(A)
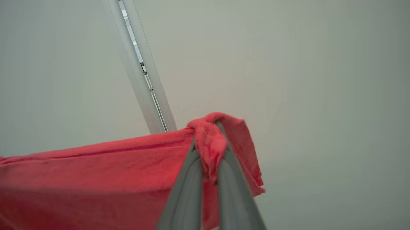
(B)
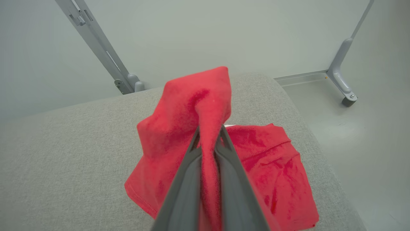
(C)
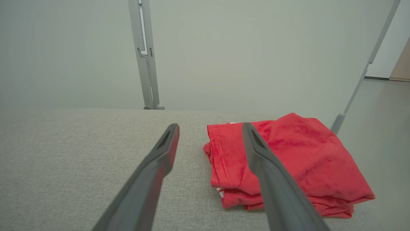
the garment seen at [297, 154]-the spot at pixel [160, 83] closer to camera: garment seen at [297, 154]
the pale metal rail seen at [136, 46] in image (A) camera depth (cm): 43.0
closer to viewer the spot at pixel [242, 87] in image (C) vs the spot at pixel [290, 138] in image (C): spot at pixel [290, 138] in image (C)
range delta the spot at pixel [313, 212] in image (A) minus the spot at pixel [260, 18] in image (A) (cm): 7.4
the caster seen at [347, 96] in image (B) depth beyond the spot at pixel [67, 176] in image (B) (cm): 44.1
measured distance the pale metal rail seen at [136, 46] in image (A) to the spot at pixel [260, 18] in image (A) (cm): 33.1
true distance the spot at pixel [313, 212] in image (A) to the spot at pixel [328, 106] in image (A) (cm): 31.2
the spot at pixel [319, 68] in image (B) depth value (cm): 75.4
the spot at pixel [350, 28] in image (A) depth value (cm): 34.5
